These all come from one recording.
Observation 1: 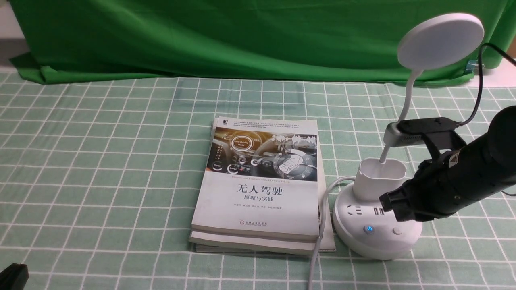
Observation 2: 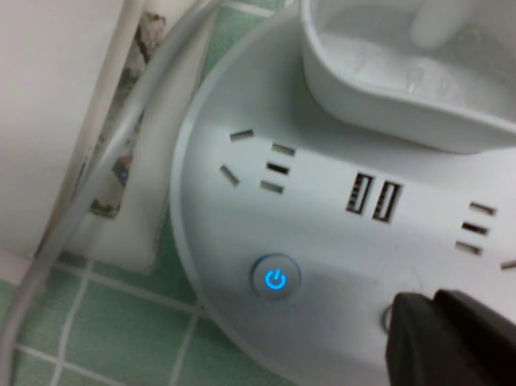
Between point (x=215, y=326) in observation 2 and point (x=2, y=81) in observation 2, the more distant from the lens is point (x=215, y=326) in observation 2.
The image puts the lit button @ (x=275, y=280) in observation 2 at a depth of 15.6 centimeters.
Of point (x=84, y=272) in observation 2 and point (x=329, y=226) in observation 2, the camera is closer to point (x=329, y=226) in observation 2.
